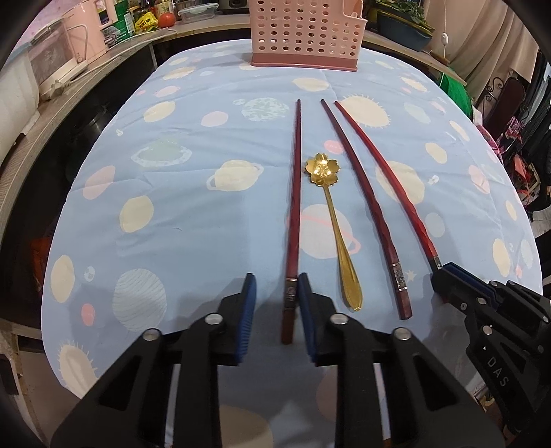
pixel x=422, y=336 depth: 0.106 metres.
pixel x=300, y=347 distance to camera: 0.108 metres.
pixel x=336, y=94 camera depth: 0.228 metres.
which nearer pixel x=118, y=87 vs pixel x=391, y=113: Pixel x=391, y=113.
depth at pixel x=319, y=134: 0.188 metres.
distance from camera to pixel x=322, y=333: 0.073 metres.
pixel x=422, y=336 / pixel x=118, y=87 distance: 0.757 metres.
